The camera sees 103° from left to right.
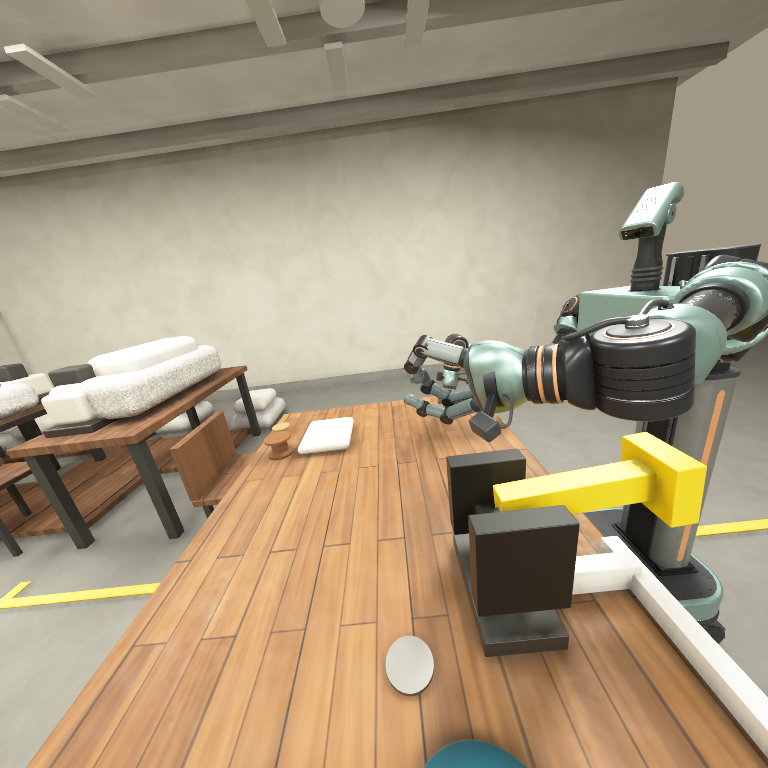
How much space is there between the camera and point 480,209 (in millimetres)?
3651

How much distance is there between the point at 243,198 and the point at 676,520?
4486mm

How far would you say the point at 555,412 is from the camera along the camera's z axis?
2.73 metres

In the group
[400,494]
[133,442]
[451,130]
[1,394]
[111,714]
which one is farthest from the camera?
[451,130]

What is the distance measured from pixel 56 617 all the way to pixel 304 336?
127.90 inches

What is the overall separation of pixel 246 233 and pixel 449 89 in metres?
2.64

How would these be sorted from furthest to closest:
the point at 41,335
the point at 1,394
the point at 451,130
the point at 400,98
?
the point at 41,335 → the point at 451,130 → the point at 400,98 → the point at 1,394

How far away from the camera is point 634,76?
2925mm

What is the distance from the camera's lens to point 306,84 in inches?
102.75

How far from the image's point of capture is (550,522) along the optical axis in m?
0.38

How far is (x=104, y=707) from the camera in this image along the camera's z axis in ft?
1.44

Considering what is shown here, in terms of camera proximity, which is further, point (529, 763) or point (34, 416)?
point (34, 416)

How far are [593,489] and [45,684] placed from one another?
2.05 m

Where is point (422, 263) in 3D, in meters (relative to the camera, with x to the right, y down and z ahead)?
(0.491, -1.538, 3.839)

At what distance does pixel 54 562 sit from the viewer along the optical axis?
1.77 meters

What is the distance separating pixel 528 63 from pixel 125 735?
4413 millimetres

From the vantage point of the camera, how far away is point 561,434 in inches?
93.68

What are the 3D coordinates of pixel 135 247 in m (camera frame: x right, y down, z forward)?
(-3.091, -1.698, 3.742)

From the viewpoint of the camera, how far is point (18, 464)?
2027mm

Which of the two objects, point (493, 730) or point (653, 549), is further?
point (653, 549)

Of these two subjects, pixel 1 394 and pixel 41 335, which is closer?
pixel 1 394

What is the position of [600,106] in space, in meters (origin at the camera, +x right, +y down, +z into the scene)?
(2.403, -3.080, 3.339)

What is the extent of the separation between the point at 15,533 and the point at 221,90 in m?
3.67
